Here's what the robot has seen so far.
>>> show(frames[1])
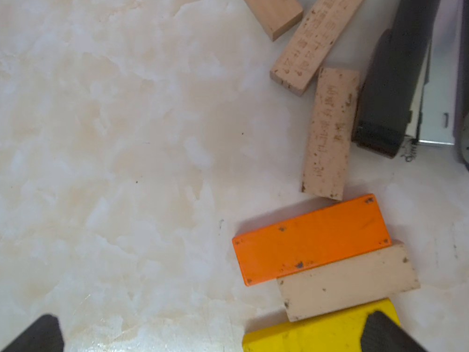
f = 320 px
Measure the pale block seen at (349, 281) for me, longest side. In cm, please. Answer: 7.4 cm
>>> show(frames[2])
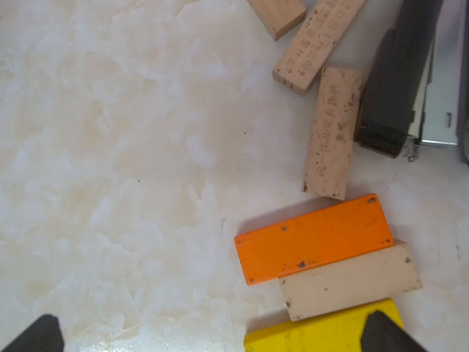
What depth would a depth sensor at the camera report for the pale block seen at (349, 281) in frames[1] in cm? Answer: 18.3 cm
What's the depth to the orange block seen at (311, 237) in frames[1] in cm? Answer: 19.0 cm
